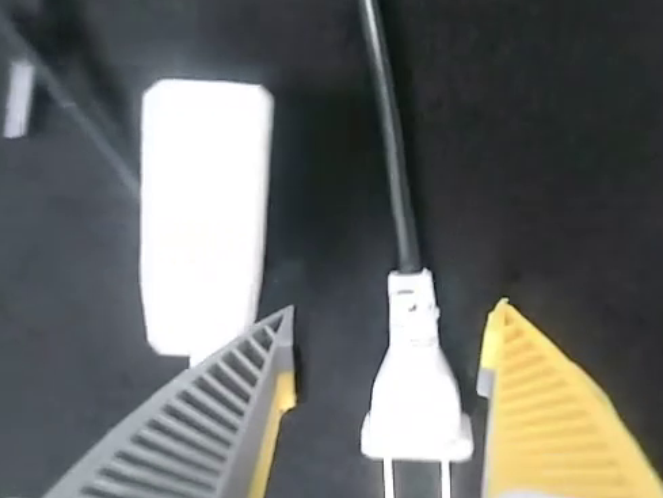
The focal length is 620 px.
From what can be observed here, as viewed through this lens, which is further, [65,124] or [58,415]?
[58,415]

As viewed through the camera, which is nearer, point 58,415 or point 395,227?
point 395,227

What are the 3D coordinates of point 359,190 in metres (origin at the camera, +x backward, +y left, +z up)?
(-0.132, -0.006, 0.013)

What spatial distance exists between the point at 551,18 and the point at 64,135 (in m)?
0.107

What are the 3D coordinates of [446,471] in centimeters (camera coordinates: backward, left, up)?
(-14.4, -2.7, -5.1)

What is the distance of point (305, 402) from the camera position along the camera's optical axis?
0.148 metres

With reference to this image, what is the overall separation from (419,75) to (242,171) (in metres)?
0.043

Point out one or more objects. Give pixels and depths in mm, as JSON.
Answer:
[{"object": "white block", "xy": [206, 213], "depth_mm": 110}, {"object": "two-prong plug", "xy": [415, 402], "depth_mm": 129}]

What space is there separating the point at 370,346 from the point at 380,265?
0.064 feet

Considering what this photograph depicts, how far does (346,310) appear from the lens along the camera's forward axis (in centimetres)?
14.0

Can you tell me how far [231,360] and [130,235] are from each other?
4.9cm

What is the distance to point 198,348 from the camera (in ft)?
0.390

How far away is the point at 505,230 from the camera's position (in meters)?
0.129

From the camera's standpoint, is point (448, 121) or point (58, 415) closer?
point (448, 121)

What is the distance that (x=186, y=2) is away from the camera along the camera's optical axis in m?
0.128

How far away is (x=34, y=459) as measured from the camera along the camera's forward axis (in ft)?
0.543

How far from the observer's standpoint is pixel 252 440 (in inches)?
3.92

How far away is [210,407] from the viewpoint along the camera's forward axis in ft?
0.326
